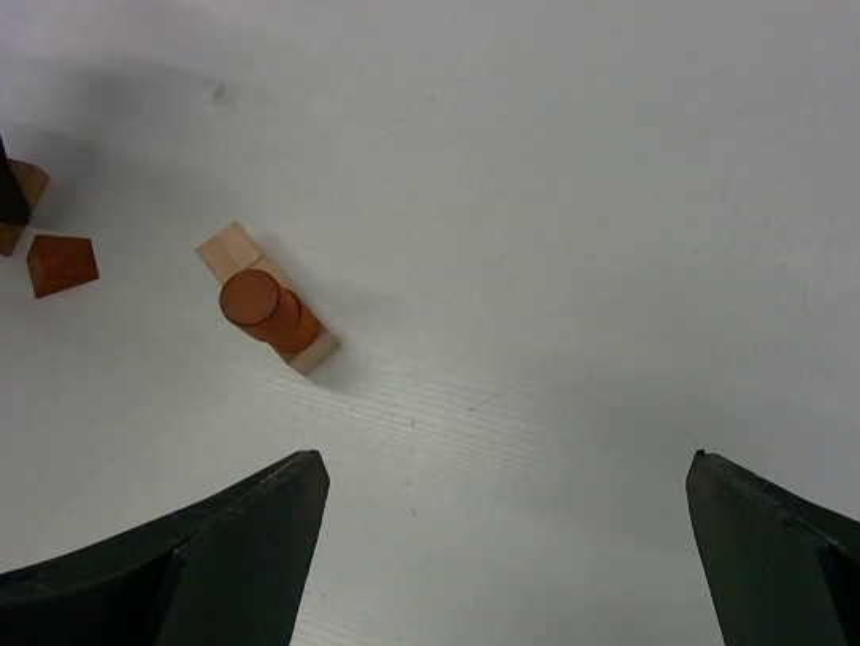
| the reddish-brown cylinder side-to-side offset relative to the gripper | Left by 4 inches. |
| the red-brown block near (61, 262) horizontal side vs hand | Left. |
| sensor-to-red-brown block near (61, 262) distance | 15 inches. |
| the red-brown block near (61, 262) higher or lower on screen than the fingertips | Higher. |
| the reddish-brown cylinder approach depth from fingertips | 5 inches. |
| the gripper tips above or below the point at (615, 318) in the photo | Below. |
